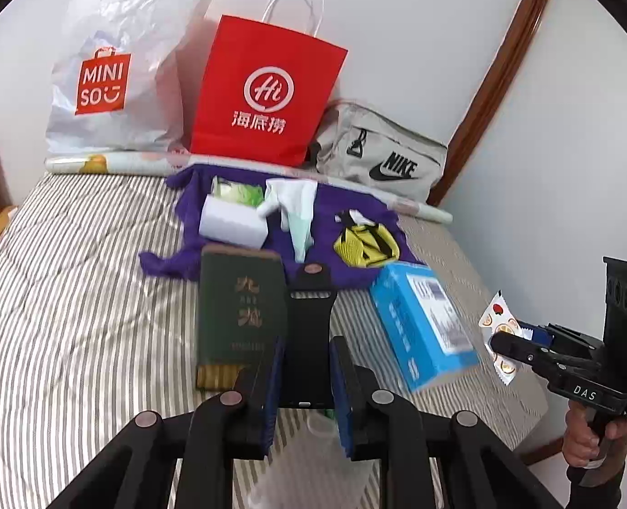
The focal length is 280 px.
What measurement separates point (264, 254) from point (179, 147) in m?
0.326

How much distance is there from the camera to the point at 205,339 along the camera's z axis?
0.589 feet

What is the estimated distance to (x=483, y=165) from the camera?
69.8cm

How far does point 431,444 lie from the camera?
0.058 m

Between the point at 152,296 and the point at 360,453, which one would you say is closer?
the point at 360,453

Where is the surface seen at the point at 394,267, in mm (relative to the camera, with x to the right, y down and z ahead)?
(101, 16, 339)

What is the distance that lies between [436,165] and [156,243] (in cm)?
62.5

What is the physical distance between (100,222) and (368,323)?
14.61 inches

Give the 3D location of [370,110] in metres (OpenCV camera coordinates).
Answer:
(0.119, -0.299, 0.517)

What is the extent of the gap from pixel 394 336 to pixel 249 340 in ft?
0.641

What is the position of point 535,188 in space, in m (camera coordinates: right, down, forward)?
(0.585, -0.185, 0.549)

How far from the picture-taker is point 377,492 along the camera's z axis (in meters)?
0.181

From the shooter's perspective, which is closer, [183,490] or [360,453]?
[183,490]

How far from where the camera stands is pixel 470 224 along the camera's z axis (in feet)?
2.452

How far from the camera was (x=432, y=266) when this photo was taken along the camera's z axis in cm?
50.9

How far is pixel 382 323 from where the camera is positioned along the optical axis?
0.347m

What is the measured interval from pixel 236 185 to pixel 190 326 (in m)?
0.221

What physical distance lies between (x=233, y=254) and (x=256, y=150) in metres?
0.316

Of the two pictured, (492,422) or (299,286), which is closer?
(299,286)

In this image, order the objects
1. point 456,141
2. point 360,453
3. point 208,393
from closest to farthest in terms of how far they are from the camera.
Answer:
point 360,453 < point 208,393 < point 456,141

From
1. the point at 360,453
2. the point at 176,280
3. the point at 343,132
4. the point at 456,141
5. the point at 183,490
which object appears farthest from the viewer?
the point at 456,141

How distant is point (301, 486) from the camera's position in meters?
0.171

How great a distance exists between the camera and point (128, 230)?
294mm
